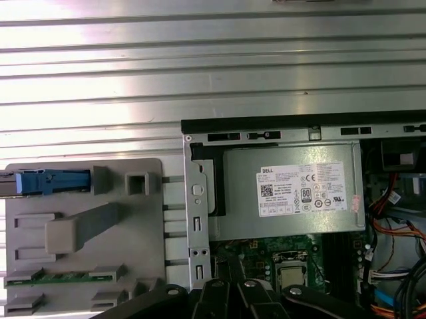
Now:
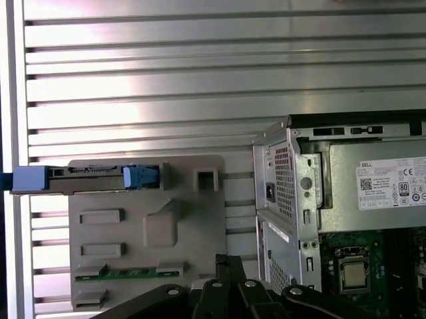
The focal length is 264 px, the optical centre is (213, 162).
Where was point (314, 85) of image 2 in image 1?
[256, 87]
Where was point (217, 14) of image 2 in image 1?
[157, 17]
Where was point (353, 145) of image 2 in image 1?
[254, 150]
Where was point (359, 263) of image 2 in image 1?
[297, 268]
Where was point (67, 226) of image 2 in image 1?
[5, 230]
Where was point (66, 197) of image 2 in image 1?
[4, 201]
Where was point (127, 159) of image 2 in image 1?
[64, 163]
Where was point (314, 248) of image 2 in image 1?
[204, 256]
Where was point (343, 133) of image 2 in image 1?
[238, 138]
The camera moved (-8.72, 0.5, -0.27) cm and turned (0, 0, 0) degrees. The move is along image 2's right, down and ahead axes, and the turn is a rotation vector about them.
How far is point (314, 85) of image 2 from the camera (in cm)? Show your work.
Match in image 1: (256, 87)
Lens distortion: small
Without the rotation = (256, 87) rotated by (0, 0, 0) degrees = (256, 87)
Shift in x = 256 - 314 = -58 px
Pixels from centre = 256 - 213 = 43 px
Depth = (focal length * move right - pixels from centre * move ahead) / shift = (264 * (-8.72) - 43 * (-0.27)) / (-58) = (-2302.08 - (-11.61)) / (-58) = -2290.47 / (-58) = 39.5 cm
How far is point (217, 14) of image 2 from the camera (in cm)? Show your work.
Match in image 1: (157, 17)
Lens distortion: small
Without the rotation = (157, 17) rotated by (0, 0, 0) degrees = (157, 17)
Shift in x = 157 - 217 = -60 px
Pixels from centre = 157 - 213 = -56 px
Depth = (focal length * move right - pixels from centre * move ahead) / shift = (264 * (-8.72) - (-56) * (-0.27)) / (-60) = (-2302.08 - 15.12) / (-60) = -2317.2 / (-60) = 38.6 cm
